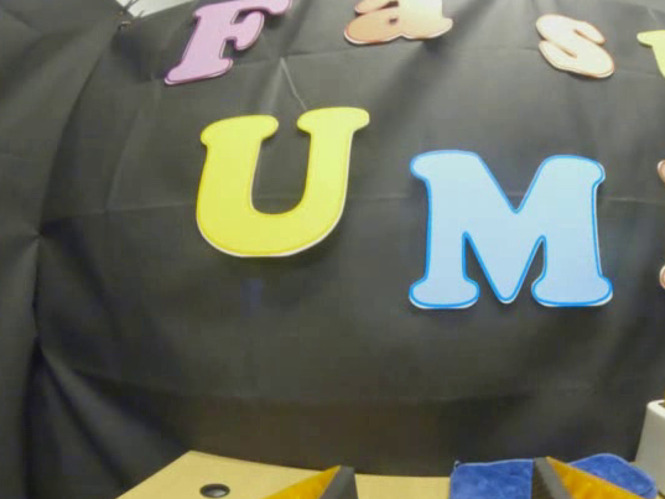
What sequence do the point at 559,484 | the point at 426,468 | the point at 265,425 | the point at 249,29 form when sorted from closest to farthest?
the point at 559,484, the point at 426,468, the point at 265,425, the point at 249,29

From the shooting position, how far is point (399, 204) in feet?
2.322

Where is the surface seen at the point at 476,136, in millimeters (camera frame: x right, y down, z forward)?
(261, -254, 699)

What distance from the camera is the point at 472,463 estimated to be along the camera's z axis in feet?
1.986

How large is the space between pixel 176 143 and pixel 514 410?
946mm

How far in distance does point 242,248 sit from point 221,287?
99 mm

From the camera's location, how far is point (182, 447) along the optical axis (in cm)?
76.6

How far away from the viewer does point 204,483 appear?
0.624 m

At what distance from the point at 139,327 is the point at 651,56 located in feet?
4.633

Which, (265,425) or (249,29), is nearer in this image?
(265,425)

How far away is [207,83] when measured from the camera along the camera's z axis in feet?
2.838

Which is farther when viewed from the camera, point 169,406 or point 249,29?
point 249,29

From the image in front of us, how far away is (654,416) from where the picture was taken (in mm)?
476

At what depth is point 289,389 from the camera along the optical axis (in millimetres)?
696

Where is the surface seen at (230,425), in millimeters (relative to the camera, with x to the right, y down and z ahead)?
(-233, 397, 735)

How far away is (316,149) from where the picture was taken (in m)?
0.736

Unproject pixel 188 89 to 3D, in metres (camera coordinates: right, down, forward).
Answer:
(-0.380, -0.452, 0.874)

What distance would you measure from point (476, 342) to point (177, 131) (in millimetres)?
819

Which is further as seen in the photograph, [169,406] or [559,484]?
[169,406]

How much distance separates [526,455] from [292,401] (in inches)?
18.34

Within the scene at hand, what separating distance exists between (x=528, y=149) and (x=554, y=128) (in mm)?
85

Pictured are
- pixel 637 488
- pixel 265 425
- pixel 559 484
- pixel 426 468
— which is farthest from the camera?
pixel 265 425

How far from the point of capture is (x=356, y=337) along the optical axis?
68.3cm
